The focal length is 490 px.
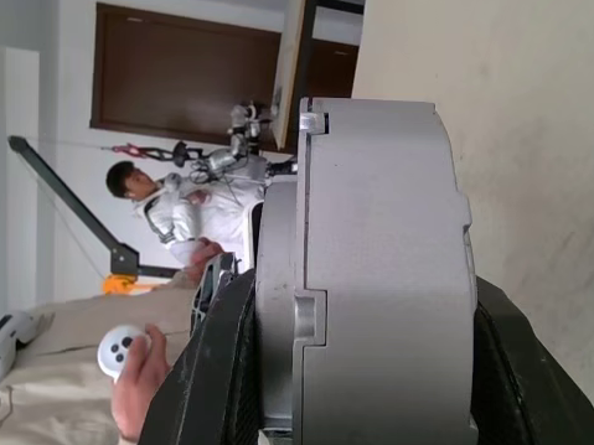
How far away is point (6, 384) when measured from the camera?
0.664 meters

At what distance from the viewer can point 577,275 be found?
19.2cm

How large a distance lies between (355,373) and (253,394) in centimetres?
1.8

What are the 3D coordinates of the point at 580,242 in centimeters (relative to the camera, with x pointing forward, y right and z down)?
(19.2, 11.2, 0.8)

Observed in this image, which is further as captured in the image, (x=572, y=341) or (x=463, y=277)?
(x=572, y=341)

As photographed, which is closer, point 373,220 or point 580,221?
point 373,220

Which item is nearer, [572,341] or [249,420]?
[249,420]

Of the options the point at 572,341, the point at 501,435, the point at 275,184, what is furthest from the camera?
the point at 572,341

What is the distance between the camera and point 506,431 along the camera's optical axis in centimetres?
6.5

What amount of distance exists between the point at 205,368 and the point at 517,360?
0.043 m

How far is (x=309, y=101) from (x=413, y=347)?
5.2cm

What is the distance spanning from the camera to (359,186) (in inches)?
3.02

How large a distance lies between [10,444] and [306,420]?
27.48 inches

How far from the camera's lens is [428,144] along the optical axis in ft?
0.272

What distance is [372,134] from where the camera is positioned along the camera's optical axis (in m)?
0.085

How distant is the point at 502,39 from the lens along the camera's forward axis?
268 mm

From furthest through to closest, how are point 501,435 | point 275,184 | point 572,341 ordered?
point 572,341 > point 275,184 > point 501,435

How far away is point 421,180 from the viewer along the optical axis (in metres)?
0.077

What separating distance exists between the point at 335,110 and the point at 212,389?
2.09 inches

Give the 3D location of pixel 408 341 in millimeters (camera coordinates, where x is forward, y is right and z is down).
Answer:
(67, 15, 16)

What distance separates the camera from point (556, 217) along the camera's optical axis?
20.8 cm

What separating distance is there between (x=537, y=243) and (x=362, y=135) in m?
0.166

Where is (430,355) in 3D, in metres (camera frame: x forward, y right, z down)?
(0.067, 0.018, 0.018)
